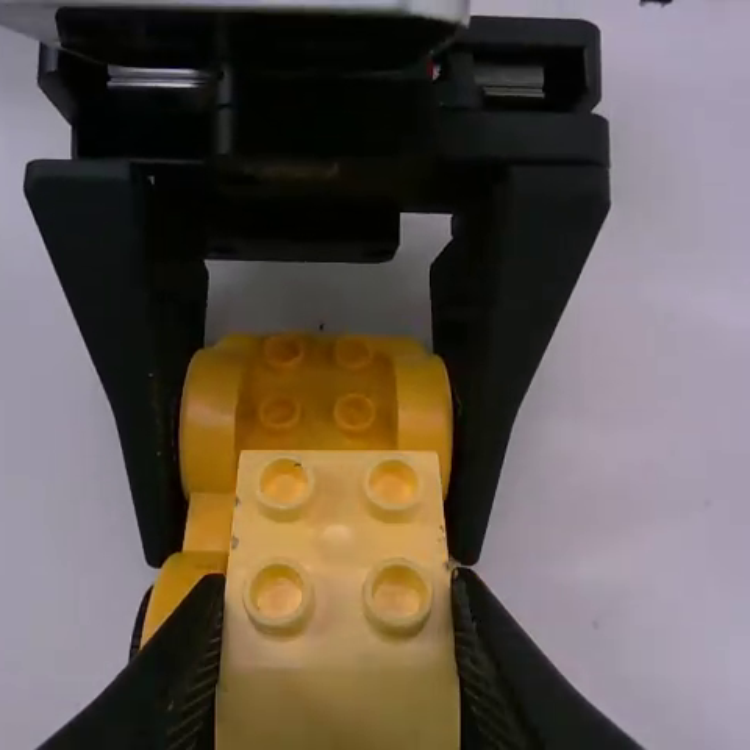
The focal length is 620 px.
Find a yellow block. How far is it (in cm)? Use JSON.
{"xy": [338, 644], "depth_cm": 8.1}
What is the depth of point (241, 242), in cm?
14.3
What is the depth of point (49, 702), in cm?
12.1
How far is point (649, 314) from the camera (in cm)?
18.2
